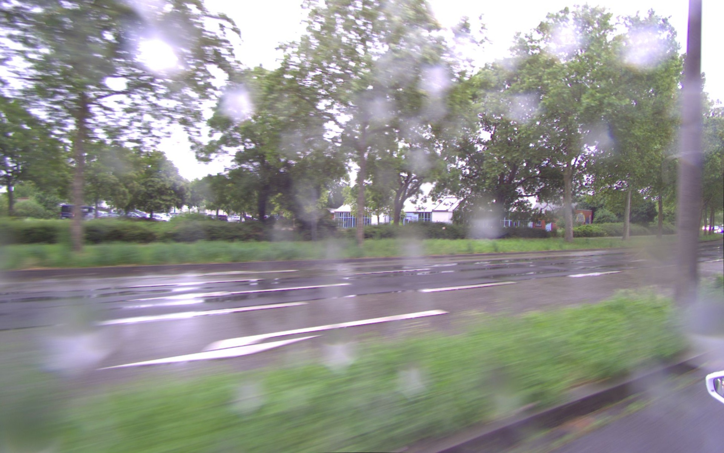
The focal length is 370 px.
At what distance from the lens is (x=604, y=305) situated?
5.57 m

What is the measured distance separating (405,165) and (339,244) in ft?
45.0

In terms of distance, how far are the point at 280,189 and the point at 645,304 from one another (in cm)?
2138

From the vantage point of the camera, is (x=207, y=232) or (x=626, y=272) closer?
(x=626, y=272)

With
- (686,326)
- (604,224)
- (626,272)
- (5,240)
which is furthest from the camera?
(604,224)

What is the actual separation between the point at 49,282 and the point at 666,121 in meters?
15.3

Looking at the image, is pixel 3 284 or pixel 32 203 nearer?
pixel 3 284

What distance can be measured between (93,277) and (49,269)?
1.10 m

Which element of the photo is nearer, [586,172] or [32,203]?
[586,172]

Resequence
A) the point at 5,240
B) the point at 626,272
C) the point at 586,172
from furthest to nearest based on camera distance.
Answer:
the point at 586,172, the point at 5,240, the point at 626,272

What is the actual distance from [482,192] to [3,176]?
4429 cm

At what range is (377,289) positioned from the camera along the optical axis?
8.52 metres

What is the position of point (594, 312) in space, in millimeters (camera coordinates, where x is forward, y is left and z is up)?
(4981, -3075, -1072)

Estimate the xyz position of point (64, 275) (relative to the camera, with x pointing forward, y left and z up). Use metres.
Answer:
(10.93, 8.85, -1.30)

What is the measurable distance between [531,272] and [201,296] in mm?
9683

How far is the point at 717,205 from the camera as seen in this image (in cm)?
7350

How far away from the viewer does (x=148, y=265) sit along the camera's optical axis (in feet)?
40.4

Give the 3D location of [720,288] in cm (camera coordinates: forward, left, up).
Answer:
(711, -681, -109)

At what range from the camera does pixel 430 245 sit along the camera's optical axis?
66.0 ft

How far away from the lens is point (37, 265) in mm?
11028

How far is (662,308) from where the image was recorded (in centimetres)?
545

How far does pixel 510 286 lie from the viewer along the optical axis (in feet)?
30.1

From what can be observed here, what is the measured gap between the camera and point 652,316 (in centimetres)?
487
